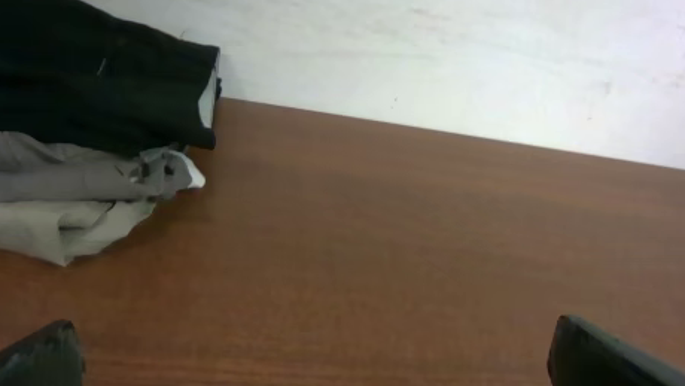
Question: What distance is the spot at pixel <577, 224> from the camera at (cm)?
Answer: 51.2 cm

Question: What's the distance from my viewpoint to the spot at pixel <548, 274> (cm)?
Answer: 42.8 cm

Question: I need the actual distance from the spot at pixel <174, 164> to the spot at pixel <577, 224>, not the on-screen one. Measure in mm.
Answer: 402 mm

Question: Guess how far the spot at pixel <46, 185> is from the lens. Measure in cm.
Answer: 29.9 cm

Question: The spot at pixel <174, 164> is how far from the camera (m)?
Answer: 0.378 m

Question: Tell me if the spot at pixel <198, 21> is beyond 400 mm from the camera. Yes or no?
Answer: yes

